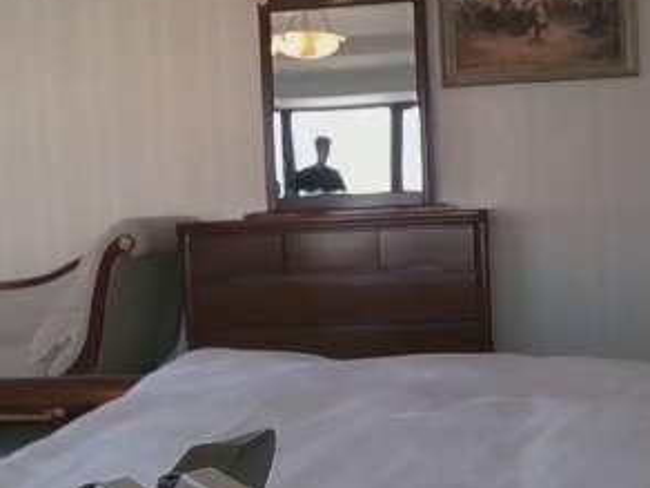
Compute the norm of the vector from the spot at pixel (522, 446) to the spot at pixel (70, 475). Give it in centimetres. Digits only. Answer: 51.3
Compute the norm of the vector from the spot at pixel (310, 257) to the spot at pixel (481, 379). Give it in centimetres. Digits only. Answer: 185.4
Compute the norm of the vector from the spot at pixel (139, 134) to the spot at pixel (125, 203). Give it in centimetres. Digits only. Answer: 29.5
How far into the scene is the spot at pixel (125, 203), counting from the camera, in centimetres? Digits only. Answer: 380.8
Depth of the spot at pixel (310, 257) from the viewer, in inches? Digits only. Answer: 125.0
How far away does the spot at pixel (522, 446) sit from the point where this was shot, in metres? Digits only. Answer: 0.993
